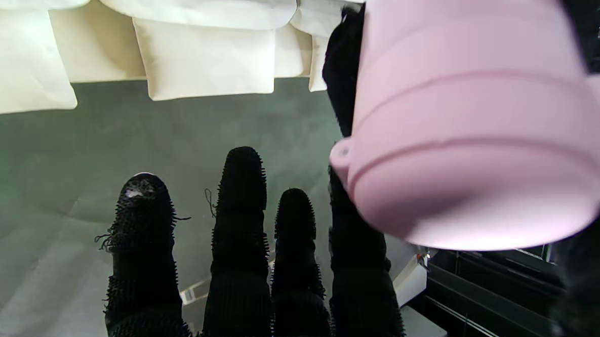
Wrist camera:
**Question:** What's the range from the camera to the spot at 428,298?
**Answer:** 270.3 cm

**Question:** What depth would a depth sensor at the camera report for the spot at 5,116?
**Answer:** 39.6 cm

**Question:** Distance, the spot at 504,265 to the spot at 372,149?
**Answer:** 394.7 cm

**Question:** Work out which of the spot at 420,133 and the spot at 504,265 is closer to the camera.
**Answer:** The spot at 420,133

